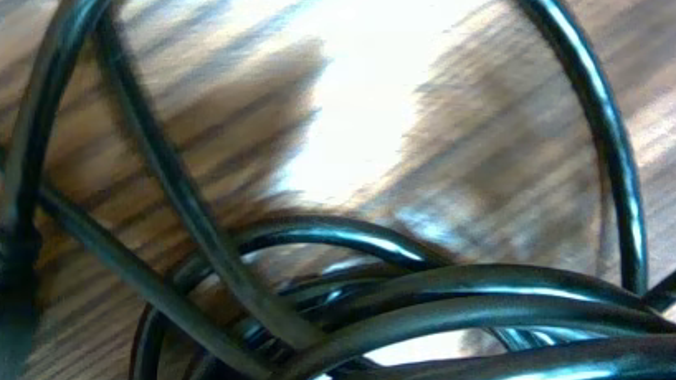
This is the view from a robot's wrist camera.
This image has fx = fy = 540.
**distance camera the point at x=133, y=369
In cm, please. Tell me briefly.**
Measured from the camera, the point at x=133, y=369 is 8.7 centimeters away.

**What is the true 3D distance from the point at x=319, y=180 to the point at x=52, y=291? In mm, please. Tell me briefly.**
Going straight from the point at x=319, y=180 to the point at x=52, y=291 covers 48 millimeters.

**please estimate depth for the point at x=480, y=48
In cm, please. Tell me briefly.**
From where the picture was taken, the point at x=480, y=48 is about 9.5 centimeters away.

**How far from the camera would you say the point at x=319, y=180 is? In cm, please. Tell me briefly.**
Looking through the camera, the point at x=319, y=180 is about 9.2 centimeters away.

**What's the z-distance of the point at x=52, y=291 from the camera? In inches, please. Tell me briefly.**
Measured from the camera, the point at x=52, y=291 is 3.2 inches away.

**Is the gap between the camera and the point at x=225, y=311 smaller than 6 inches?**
yes

